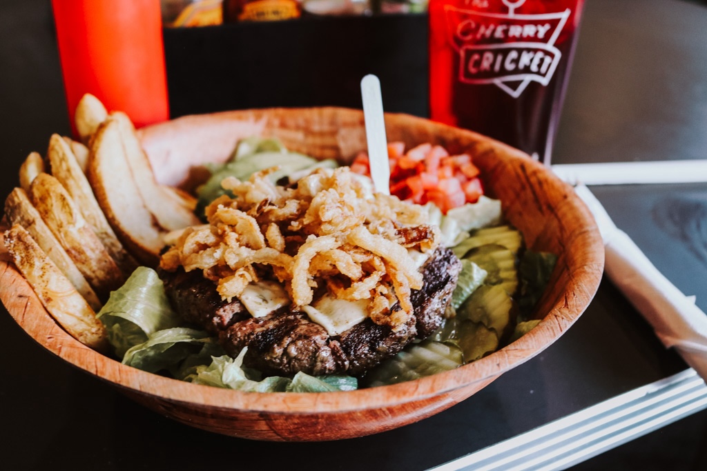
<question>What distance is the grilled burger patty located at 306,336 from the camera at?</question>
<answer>about 35.6cm</answer>
